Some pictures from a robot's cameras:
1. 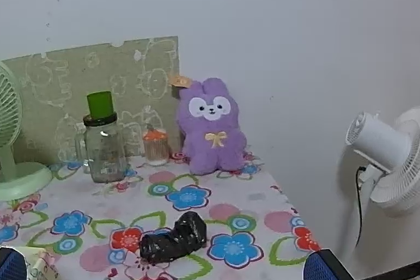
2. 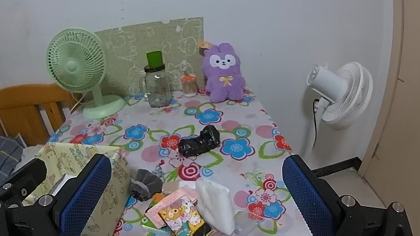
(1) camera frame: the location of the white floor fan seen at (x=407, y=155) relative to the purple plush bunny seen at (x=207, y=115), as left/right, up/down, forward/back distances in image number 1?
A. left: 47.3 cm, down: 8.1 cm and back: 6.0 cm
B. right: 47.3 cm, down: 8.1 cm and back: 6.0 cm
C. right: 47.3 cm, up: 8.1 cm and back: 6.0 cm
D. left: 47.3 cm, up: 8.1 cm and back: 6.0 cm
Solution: B
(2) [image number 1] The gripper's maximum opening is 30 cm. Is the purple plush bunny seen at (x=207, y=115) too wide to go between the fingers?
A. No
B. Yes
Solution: A
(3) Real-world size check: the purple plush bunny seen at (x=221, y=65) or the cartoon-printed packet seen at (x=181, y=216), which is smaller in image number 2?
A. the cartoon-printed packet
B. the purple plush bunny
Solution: A
